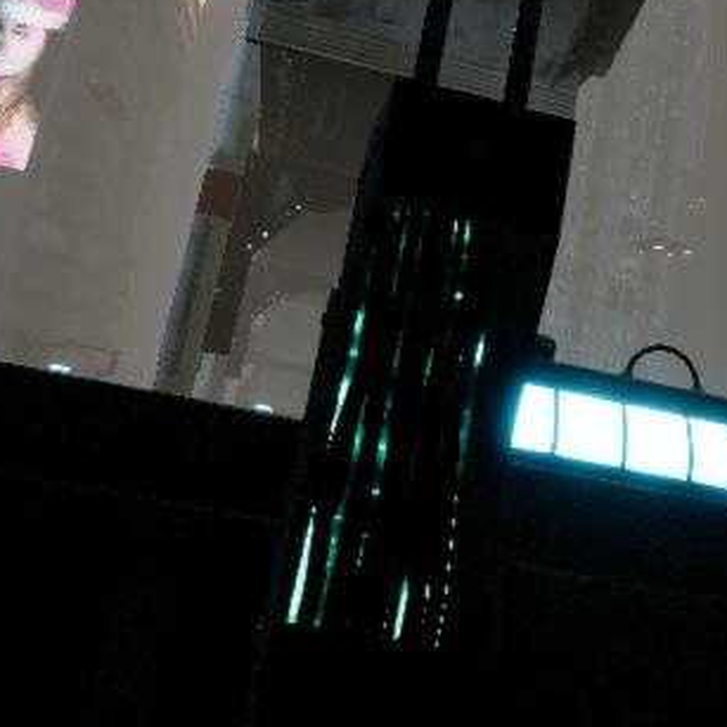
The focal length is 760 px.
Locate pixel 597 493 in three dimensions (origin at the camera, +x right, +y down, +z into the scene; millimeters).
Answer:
(933, 504, 3067)

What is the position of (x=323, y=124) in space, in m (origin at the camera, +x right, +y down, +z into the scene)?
(-0.84, -5.09, 15.57)

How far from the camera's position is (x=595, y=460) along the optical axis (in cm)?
302

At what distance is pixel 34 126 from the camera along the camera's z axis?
237 ft

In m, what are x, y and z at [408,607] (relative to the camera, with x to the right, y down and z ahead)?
(0.14, 0.73, 2.42)

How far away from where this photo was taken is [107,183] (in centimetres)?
6358

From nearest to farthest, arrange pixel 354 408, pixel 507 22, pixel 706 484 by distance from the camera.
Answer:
pixel 354 408 → pixel 706 484 → pixel 507 22

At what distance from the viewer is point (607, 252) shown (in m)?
63.6

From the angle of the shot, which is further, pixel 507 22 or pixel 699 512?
pixel 507 22

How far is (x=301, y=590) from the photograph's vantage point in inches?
101

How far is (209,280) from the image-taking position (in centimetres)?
1690

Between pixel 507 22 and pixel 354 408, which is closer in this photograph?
pixel 354 408

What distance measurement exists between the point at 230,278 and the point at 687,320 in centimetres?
6971

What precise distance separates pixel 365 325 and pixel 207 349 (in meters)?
15.5

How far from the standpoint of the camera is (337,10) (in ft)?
38.0

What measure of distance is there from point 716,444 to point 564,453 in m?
0.67

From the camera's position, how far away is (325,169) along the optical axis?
18174mm

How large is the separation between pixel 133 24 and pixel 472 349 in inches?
2587

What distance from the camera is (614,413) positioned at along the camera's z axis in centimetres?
308

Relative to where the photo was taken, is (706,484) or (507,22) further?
(507,22)

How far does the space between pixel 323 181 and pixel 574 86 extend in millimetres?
7438

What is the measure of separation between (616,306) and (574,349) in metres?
5.02

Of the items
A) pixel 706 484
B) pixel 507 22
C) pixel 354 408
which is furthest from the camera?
pixel 507 22
